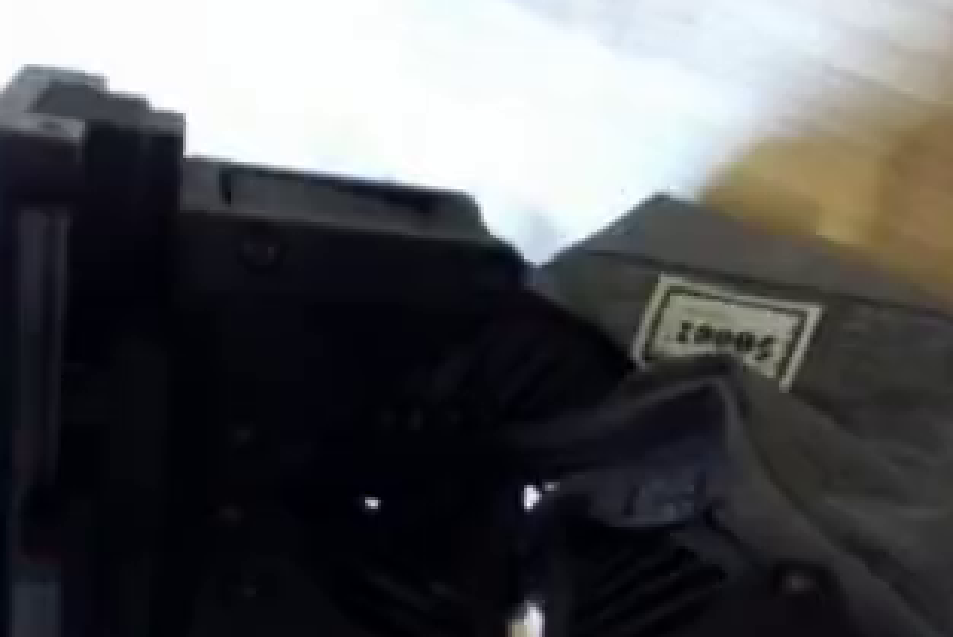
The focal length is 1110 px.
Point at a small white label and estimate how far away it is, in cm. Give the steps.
Location: (698, 321)
Edge pixels: (644, 316), (806, 346)
Size in the image = √((806 - 644)² + (346 - 316)²) = 165 px
Actual size ≈ 3.2 cm
Depth = focal length × actual size / size in the image = 1110 × 3.2 / 165 = 21.5 cm
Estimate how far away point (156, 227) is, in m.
0.16
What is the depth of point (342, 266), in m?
0.17
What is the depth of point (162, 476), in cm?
16.4
